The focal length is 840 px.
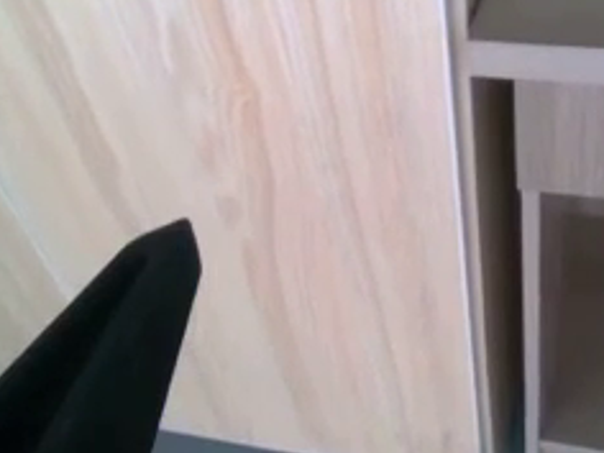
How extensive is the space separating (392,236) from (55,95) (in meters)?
0.281

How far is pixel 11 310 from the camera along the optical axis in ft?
3.209

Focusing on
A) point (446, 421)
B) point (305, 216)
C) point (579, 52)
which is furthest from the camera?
point (446, 421)

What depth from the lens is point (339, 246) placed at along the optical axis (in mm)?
719

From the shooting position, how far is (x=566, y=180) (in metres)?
0.603

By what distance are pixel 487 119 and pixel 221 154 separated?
209 mm

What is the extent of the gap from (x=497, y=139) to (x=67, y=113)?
336mm

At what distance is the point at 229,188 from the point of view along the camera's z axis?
0.709 metres

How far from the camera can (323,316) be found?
2.618 ft

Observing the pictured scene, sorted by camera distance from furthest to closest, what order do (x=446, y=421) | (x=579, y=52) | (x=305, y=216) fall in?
(x=446, y=421), (x=305, y=216), (x=579, y=52)

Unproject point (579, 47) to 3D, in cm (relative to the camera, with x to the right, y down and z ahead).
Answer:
(17.6, -11.2, 51.7)

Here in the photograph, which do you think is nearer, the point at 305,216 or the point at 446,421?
the point at 305,216

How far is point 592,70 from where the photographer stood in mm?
520

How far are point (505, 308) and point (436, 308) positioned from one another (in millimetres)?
107

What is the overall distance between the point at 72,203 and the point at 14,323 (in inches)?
10.68

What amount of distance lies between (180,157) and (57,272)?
25.8cm

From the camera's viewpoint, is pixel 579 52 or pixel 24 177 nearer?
pixel 579 52

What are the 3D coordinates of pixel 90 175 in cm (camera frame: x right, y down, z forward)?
(-16.9, -4.1, 75.6)

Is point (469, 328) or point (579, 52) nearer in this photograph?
point (579, 52)

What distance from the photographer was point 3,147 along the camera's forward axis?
767mm

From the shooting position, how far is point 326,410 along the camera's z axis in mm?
929

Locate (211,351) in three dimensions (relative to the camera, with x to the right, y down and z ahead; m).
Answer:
(-0.087, 0.132, 0.909)

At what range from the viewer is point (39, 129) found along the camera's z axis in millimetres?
734
